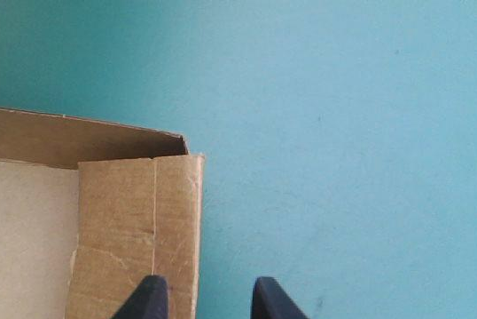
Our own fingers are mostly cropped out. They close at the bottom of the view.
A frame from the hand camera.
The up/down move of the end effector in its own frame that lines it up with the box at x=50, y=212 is 46 mm down.
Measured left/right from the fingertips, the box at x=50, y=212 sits 107 mm left.
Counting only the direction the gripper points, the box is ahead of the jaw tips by 172 mm.
